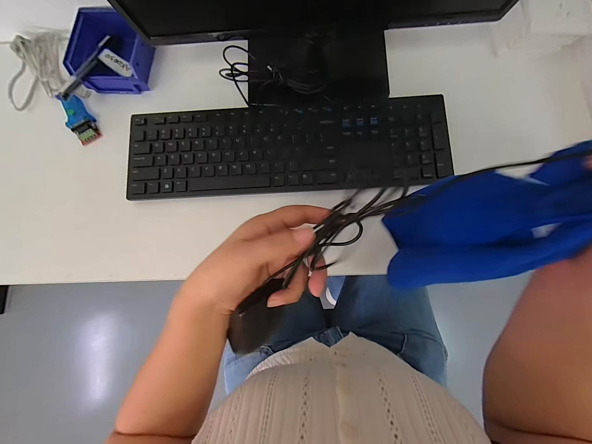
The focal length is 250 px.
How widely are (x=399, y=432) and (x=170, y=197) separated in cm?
35.1

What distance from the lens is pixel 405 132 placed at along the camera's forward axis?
342mm

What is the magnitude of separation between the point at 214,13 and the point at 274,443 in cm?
57.8

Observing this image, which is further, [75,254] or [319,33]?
[319,33]

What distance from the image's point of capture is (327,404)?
21.9 centimetres

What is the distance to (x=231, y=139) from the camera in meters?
0.352

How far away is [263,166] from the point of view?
0.344 metres

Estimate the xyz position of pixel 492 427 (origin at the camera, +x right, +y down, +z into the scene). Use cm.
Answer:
(21.4, 22.4, 27.6)

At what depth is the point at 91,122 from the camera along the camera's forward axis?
382 mm

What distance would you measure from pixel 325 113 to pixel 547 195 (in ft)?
0.859

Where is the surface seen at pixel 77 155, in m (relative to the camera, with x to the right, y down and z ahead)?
(-0.326, -0.099, 0.379)

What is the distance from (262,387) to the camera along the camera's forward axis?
245 mm

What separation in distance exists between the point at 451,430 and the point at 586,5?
0.539 metres

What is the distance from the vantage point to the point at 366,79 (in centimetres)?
36.1

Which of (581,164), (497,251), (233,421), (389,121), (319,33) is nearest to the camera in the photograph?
(581,164)

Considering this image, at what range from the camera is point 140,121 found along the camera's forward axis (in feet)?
1.176

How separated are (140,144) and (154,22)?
0.681 feet

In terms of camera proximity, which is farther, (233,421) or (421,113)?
(421,113)

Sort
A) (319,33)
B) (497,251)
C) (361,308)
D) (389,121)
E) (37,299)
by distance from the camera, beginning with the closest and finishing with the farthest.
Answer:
(497,251)
(389,121)
(319,33)
(361,308)
(37,299)

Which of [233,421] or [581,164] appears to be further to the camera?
[233,421]

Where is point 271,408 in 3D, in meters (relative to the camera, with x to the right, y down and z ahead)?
(-0.021, 0.164, 0.223)

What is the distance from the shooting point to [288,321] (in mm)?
499

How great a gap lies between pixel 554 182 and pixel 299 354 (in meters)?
0.359
